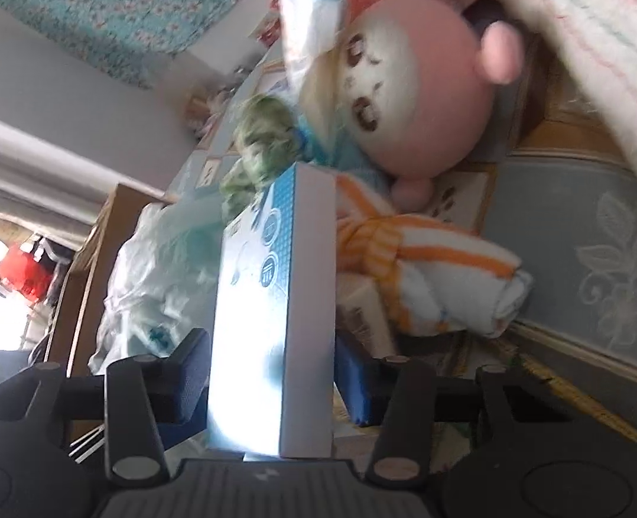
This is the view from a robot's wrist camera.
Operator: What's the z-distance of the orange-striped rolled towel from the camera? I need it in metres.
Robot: Around 0.170 metres.
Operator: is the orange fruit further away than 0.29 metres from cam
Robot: There isn't an orange fruit in this view.
